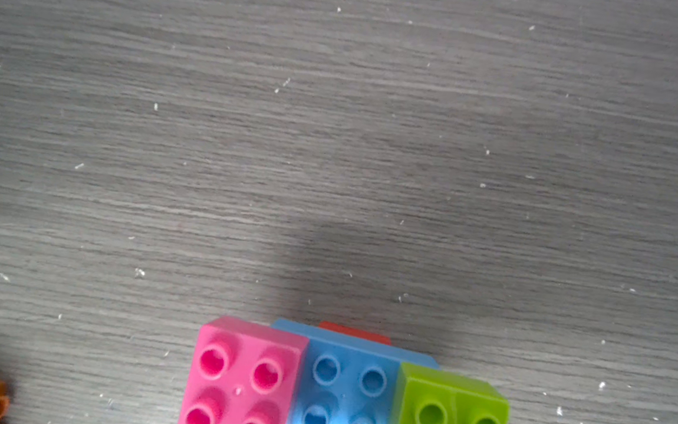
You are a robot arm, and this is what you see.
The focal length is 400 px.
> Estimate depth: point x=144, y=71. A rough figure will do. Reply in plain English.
Point x=144, y=71 is at a depth of 19 cm.
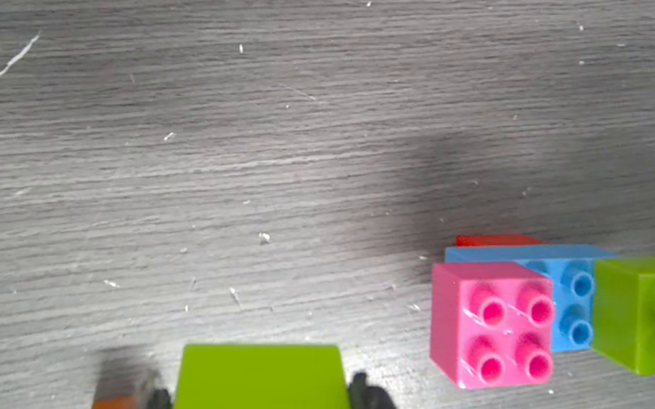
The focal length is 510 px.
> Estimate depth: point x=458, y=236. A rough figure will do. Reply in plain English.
Point x=458, y=236 is at a depth of 23 cm.
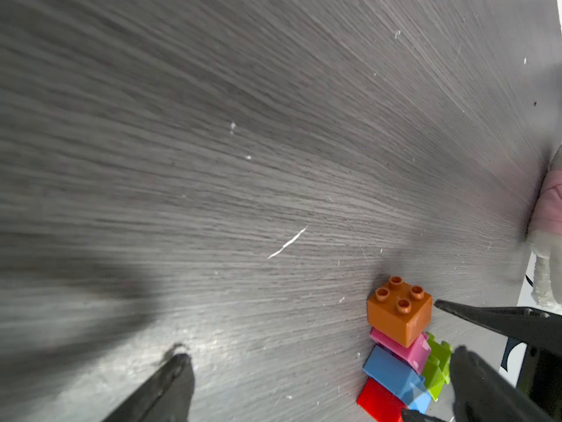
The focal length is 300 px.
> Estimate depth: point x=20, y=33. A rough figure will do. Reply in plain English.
Point x=20, y=33 is at a depth of 8 cm.
